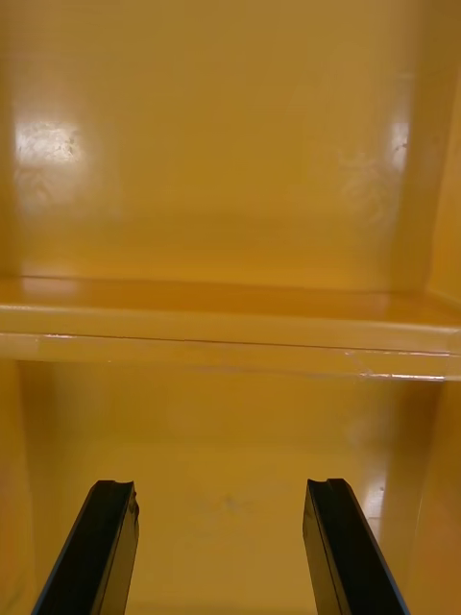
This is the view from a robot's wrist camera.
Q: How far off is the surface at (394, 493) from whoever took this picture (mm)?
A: around 285 millimetres
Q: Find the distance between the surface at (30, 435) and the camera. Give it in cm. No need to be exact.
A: around 28 centimetres
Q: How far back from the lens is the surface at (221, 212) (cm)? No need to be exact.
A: around 25 centimetres
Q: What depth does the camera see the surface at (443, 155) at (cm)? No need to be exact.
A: around 24 centimetres
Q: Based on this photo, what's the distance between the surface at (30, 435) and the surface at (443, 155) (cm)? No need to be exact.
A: around 34 centimetres
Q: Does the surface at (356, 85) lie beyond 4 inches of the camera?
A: yes
